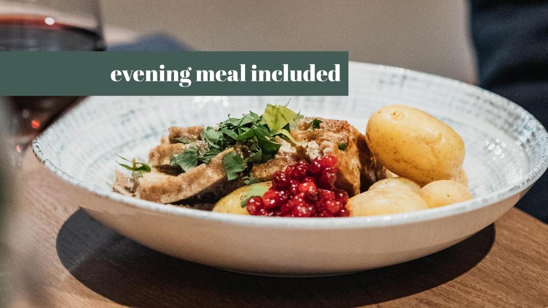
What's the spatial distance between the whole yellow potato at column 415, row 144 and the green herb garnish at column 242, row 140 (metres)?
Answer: About 0.093 m apart.
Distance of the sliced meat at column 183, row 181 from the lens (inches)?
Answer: It's 17.4 in away.
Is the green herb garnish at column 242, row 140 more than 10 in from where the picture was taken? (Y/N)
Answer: Y
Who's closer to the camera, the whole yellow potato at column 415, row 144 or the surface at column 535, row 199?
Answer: Going with the whole yellow potato at column 415, row 144.
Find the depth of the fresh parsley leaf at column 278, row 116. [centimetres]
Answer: Maybe 45.2 cm.
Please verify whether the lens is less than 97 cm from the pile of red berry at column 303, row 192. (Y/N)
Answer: Y
